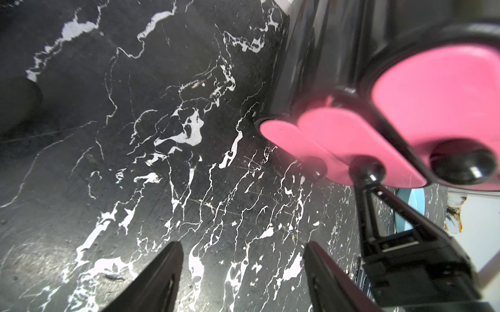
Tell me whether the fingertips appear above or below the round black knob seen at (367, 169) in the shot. below
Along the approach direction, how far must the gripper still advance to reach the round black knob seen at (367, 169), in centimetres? about 9.2 centimetres
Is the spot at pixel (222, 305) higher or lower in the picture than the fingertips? lower
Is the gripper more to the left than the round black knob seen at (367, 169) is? yes
